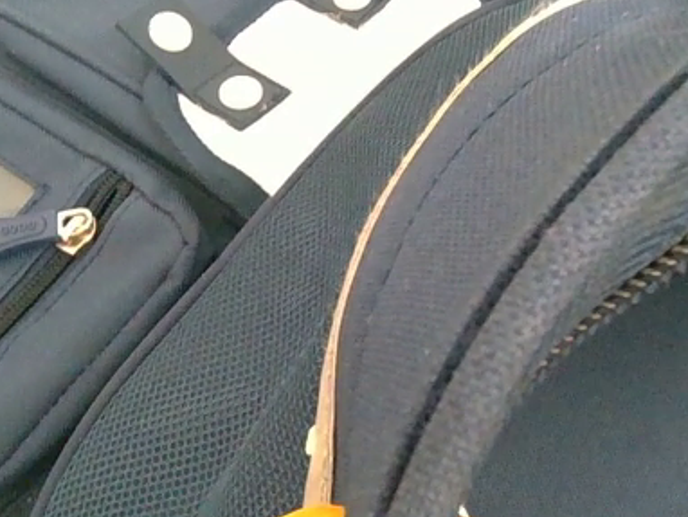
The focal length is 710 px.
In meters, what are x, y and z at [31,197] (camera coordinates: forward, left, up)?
(0.221, 0.098, 0.019)

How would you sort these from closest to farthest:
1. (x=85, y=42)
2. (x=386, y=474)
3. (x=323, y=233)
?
(x=386, y=474), (x=323, y=233), (x=85, y=42)

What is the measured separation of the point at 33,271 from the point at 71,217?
1.9 centimetres

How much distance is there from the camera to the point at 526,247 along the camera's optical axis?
0.213 feet

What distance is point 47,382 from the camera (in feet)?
0.630

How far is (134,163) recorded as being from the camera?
0.736 feet

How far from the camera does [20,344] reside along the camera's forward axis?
0.198 metres

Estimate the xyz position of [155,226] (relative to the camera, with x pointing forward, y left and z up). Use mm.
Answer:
(216, 57, 10)

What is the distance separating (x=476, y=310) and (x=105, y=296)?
162 mm

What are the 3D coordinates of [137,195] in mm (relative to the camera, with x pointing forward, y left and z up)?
(221, 64, 20)

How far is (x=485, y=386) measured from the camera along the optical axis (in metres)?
0.061

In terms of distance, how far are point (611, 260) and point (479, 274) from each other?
12mm

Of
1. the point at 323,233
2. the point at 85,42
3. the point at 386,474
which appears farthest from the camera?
the point at 85,42

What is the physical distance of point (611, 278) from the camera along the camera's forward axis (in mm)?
66

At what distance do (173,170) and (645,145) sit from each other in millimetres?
180

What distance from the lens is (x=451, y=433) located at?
0.060m

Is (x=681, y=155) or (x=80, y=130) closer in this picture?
(x=681, y=155)

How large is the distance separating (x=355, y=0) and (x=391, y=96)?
0.210 ft

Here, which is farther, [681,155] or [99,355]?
[99,355]

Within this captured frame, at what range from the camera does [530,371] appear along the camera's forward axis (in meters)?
0.062

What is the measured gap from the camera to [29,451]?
18.6cm

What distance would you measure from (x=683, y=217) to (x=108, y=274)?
6.88 inches
